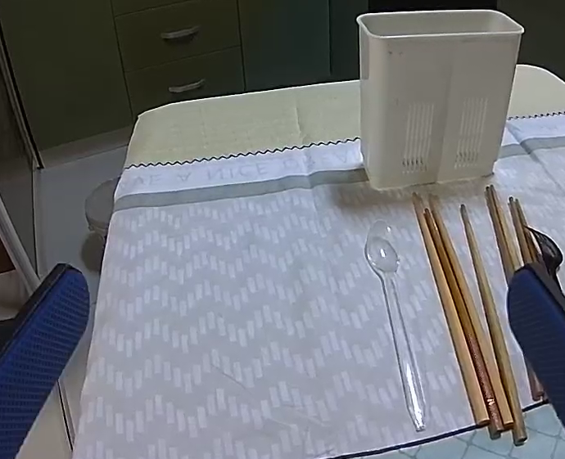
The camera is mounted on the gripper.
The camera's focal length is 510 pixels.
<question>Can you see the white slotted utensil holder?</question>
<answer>yes</answer>
